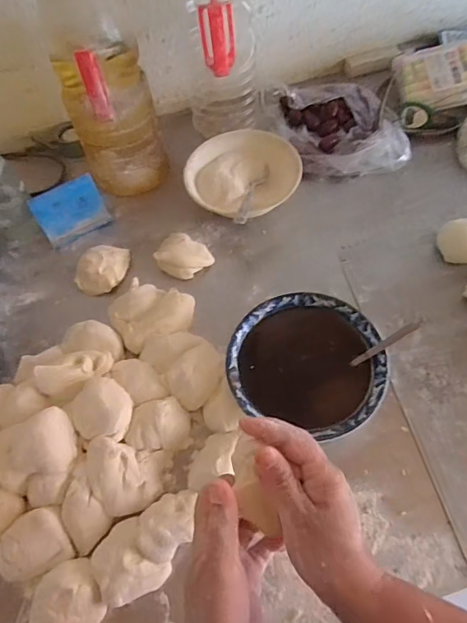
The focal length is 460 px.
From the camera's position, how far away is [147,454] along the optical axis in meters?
0.509

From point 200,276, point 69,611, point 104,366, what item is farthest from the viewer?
point 200,276

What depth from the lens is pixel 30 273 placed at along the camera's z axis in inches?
26.41

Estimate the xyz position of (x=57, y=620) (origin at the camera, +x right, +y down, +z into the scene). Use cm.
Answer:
(-16.2, 28.4, 42.1)

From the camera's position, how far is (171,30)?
717 millimetres

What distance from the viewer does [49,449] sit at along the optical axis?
47.6 centimetres

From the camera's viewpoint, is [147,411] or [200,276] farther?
[200,276]

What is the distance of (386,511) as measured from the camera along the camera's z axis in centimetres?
47.7

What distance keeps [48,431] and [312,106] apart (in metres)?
0.642

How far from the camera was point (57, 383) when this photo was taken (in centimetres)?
52.8

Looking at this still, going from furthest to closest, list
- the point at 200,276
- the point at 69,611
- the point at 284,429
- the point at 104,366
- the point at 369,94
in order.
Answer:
1. the point at 369,94
2. the point at 200,276
3. the point at 104,366
4. the point at 69,611
5. the point at 284,429

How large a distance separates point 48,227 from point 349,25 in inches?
23.74

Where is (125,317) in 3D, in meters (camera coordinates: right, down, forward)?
(-0.140, 0.008, 0.591)

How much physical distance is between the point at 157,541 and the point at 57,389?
0.671 feet

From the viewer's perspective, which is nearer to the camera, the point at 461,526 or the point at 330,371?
the point at 461,526

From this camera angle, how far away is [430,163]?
719 mm

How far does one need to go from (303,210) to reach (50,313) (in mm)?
392

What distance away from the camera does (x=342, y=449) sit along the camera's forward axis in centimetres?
51.0

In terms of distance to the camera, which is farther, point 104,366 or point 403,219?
point 403,219

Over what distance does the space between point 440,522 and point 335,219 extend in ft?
1.354

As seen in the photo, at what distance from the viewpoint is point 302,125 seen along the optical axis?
0.762 metres

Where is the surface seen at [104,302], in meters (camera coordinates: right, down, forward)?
(-0.181, -0.012, 0.638)

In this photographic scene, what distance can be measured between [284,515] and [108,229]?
1.726ft
